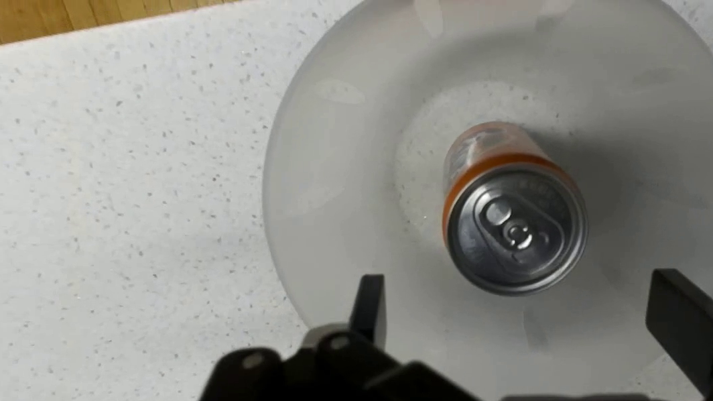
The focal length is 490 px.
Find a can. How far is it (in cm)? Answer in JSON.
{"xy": [514, 216], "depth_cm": 17.8}
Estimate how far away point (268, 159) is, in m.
0.198
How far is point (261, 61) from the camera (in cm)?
27.1
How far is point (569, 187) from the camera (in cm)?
17.3
